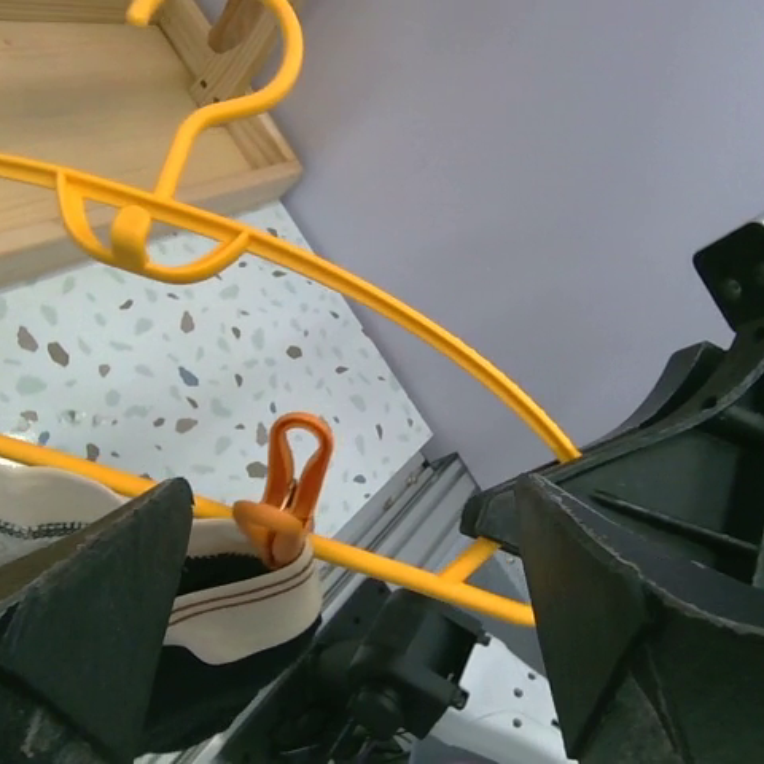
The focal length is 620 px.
What lateral offset separates the orange clip seen at 274,524 from the gripper's fingertips (centimetres)? No need to be exact. Write numbers in words. two centimetres to the left
Along the viewing direction, how far away is the orange clip seen at 274,524 (centimetres)? No need to be exact. Write numbers in words. seventeen centimetres
